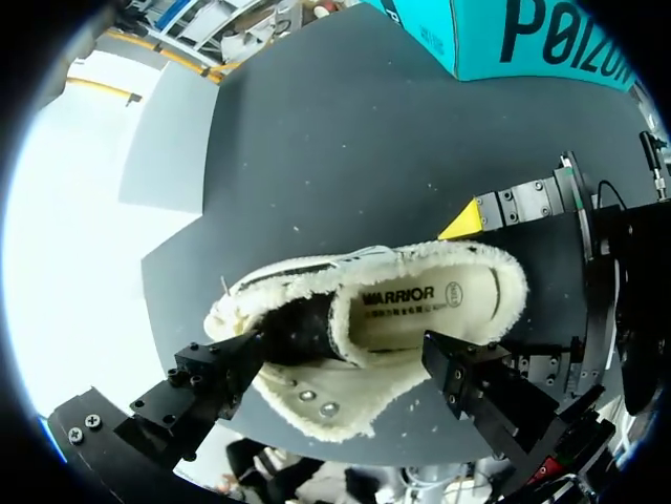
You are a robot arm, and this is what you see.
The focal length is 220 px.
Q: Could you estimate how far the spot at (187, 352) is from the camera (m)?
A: It's roughly 0.064 m from the lens.
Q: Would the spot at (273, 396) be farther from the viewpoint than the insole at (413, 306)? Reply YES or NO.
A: NO
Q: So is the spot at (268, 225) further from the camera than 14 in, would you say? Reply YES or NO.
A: NO
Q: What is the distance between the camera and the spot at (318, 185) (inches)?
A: I'd estimate 7.9 in.
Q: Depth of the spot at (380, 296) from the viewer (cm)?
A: Looks like 15.4 cm.
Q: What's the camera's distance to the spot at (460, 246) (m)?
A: The spot at (460, 246) sits about 0.112 m away.
